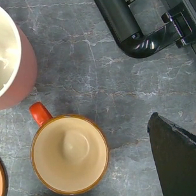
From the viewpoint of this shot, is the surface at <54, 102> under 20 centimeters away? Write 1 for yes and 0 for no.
0
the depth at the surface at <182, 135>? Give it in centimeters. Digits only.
11.2
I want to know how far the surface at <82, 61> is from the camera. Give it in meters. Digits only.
0.285
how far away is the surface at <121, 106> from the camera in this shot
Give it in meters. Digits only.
0.283
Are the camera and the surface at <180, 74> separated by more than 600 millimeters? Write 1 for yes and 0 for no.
0
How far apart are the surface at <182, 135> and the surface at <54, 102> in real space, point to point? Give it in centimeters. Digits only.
18.7
